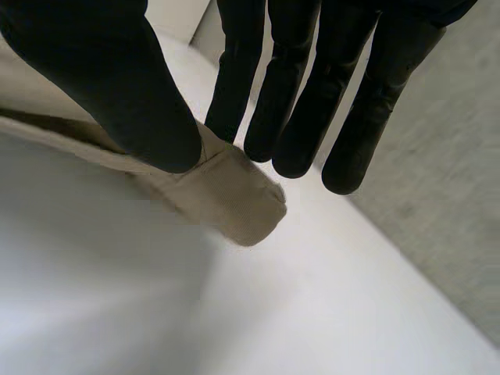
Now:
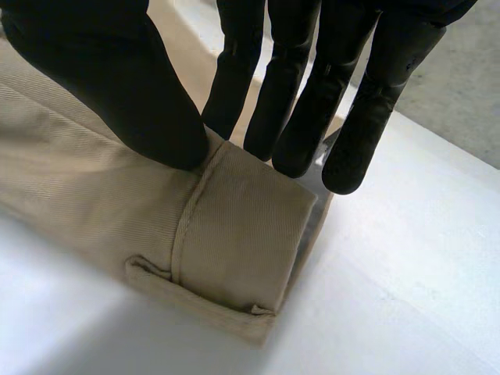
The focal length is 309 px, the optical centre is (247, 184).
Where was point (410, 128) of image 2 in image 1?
[389, 260]
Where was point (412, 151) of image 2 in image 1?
[379, 295]
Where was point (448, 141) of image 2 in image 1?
[427, 279]
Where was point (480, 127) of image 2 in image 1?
[460, 277]
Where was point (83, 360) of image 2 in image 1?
out of view
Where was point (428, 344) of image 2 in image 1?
out of view
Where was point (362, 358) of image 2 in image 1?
out of view
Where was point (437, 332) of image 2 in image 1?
out of view
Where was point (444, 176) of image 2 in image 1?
[403, 334]
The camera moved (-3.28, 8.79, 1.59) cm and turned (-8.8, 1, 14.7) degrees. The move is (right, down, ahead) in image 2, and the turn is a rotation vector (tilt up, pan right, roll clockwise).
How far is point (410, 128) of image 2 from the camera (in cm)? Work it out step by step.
In image 1: (389, 260)
Lens distortion: small
Without the rotation = (389, 260) rotated by (8.8, -1, -14.7) degrees = (389, 175)
Shift in y = 175 - 128 = 47 px
Pixels from centre = 175 - 184 = -9 px
Depth = (focal length * move down - pixels from centre * move ahead) / shift = (309 * 8.79 - (-9) * 1.59) / 47 = (2716.11 - (-14.31)) / 47 = 2730.42 / 47 = 58.1 cm
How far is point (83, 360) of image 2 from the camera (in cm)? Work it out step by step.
In image 1: out of view, so can't triangulate
Depth: about 12.0 cm
